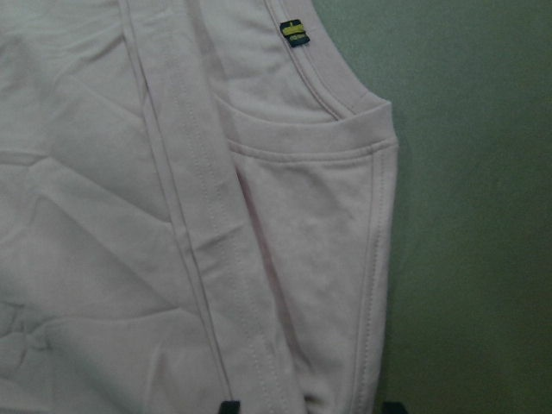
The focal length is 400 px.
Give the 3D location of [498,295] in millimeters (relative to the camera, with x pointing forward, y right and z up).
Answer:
(175, 97, -39)

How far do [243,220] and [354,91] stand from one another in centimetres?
8.7

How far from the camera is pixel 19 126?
8.31 inches

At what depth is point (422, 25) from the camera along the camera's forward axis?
214mm

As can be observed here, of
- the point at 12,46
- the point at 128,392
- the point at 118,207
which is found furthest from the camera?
the point at 12,46

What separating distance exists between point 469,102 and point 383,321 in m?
0.12

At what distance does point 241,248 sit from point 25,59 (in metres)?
0.16

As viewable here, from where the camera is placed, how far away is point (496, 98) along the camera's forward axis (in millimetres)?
200

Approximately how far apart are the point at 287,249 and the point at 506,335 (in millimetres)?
101

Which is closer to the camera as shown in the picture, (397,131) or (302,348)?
(302,348)

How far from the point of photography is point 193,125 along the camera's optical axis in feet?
0.67

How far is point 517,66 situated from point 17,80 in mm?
266

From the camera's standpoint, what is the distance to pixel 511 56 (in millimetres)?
206

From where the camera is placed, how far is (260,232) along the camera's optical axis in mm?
189

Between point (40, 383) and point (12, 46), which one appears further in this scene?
point (12, 46)

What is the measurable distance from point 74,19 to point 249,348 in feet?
0.67

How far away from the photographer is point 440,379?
168 mm

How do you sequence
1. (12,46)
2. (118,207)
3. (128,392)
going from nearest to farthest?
(128,392), (118,207), (12,46)

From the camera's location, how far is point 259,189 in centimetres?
19.5

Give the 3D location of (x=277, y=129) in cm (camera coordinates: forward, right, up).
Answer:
(20.2, 0.0, 3.8)

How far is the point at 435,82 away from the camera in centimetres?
20.4

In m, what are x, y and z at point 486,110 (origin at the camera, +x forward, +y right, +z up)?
(0.198, 0.104, 0.047)

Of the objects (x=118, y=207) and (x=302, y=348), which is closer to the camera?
(x=302, y=348)
